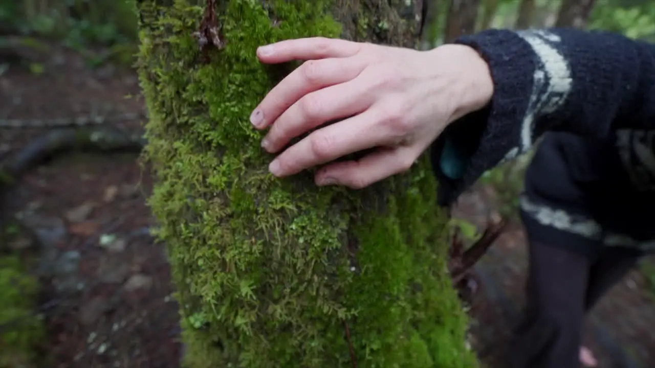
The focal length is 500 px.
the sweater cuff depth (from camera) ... 0.36 metres
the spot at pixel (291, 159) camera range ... 0.32 metres
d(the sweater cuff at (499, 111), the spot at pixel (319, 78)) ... 0.14 metres
